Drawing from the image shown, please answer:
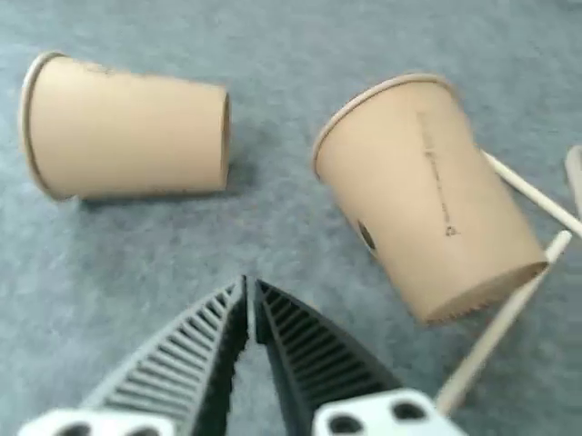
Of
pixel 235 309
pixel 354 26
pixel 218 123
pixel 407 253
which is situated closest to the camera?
pixel 235 309

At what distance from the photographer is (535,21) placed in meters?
0.307

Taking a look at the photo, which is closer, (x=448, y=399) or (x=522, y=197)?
(x=448, y=399)

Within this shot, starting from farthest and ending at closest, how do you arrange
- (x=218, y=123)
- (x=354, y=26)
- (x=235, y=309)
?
(x=354, y=26) > (x=218, y=123) > (x=235, y=309)

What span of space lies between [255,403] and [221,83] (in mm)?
209

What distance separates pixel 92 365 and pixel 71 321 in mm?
26

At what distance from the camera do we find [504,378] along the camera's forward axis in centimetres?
16.9

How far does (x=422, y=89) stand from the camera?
0.542 ft

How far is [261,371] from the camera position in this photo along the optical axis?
0.176 metres

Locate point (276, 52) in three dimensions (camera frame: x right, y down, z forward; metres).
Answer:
(-0.011, -0.123, 0.302)

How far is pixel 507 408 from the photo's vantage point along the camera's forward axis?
162mm

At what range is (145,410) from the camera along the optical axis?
0.078 metres

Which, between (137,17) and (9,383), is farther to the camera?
(137,17)

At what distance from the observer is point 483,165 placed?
156 millimetres

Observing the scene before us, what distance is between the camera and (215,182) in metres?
0.203

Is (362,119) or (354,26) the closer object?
(362,119)

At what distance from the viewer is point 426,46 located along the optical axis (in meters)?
0.299

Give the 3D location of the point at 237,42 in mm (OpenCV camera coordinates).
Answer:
(-41, -135, 311)

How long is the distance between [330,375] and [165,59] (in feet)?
0.919

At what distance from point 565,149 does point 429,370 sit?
6.26 inches

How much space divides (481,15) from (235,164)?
0.230 m

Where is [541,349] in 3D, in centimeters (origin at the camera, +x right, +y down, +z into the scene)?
(10.5, 5.4, 17.4)

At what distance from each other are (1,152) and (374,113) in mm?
231
